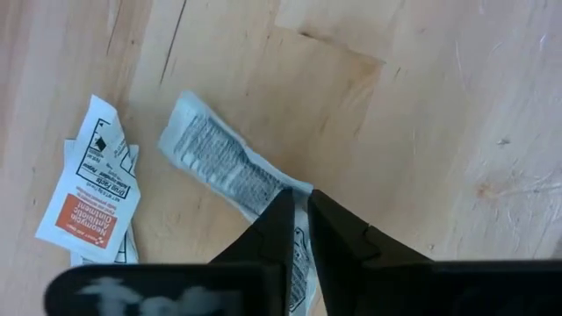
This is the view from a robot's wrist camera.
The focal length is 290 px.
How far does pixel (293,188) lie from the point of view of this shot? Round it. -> 11cm.
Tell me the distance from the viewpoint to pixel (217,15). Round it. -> 11cm.
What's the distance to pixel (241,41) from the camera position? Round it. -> 11cm.
